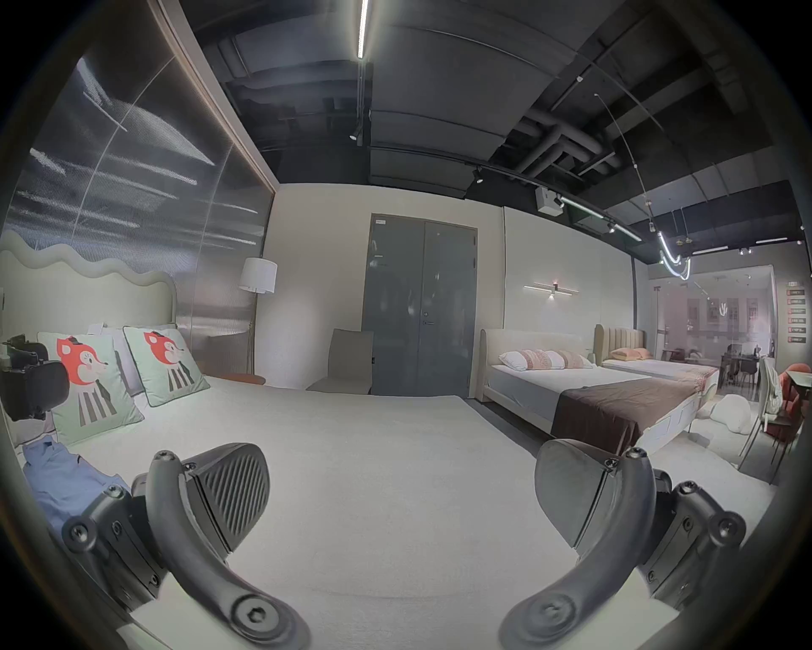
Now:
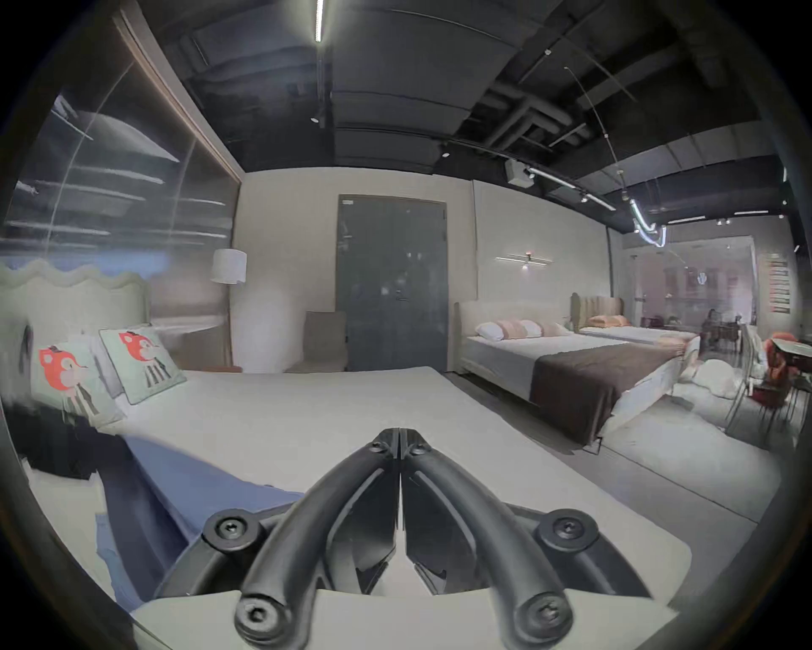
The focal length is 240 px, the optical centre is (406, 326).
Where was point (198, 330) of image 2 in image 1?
[223, 334]
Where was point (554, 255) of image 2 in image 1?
[580, 285]
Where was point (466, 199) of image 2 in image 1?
[497, 226]
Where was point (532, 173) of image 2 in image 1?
[562, 202]
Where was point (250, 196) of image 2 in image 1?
[283, 207]
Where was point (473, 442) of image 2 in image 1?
[505, 478]
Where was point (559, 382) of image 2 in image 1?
[582, 417]
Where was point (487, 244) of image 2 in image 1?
[515, 272]
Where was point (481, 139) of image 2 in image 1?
[513, 165]
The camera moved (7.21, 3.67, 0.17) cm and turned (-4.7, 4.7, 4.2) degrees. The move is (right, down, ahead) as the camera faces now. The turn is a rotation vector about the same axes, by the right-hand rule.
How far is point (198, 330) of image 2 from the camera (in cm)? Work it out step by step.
Same point in image 1: (223, 334)
Lens distortion: too large to triangulate
Depth ≈ 180.5 cm
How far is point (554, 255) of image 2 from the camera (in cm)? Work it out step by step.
Same point in image 1: (580, 285)
Lens distortion: too large to triangulate
Depth ≈ 350.2 cm
